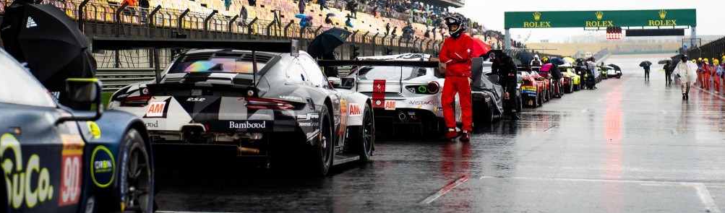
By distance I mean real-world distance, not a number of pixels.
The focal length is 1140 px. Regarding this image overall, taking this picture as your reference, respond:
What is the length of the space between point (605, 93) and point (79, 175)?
38.6 meters

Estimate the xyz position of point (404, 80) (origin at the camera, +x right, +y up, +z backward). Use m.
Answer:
(0.58, 0.36, -15.78)

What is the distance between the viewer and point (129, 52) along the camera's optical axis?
21042mm

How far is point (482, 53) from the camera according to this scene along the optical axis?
72.5ft

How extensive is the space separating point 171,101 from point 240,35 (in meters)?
17.2

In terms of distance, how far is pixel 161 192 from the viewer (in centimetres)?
877

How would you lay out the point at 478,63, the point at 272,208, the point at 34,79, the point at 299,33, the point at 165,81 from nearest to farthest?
the point at 34,79 < the point at 272,208 < the point at 165,81 < the point at 478,63 < the point at 299,33

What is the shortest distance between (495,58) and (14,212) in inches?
743

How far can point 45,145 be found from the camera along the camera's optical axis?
4.92 metres

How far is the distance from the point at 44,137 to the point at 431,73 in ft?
37.7

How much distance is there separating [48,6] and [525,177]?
15.7 feet

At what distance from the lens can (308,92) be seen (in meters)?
9.59

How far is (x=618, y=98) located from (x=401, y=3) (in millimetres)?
39610

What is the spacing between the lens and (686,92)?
113ft

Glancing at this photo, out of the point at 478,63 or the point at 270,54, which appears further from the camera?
the point at 478,63

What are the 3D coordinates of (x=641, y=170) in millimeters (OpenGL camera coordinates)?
(2660, -613, -10886)

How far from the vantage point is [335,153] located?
36.8 ft

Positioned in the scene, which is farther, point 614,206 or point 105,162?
point 614,206

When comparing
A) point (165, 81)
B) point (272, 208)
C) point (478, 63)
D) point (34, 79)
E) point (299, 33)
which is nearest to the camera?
point (34, 79)

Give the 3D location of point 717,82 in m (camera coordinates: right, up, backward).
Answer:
(14.36, 0.97, -46.19)

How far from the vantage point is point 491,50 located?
23.7m

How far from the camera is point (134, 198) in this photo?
6165mm
